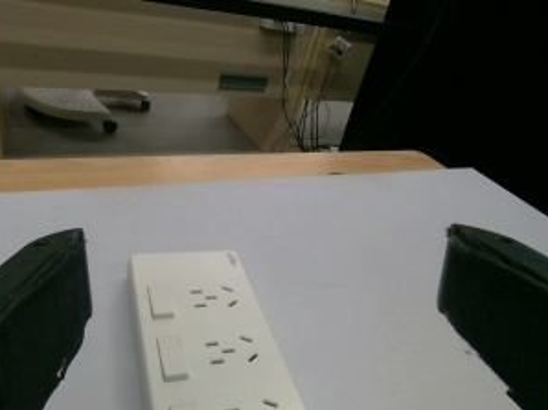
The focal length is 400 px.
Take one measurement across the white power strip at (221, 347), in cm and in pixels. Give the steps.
Actual size ≈ 8.6 cm
Opposite edges: (140, 356), (274, 342)
Size in the image = √((274 - 140)² + (356 - 342)²) = 135 px
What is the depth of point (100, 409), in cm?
22.8
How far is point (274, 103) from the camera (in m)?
1.830
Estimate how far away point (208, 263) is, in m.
0.308
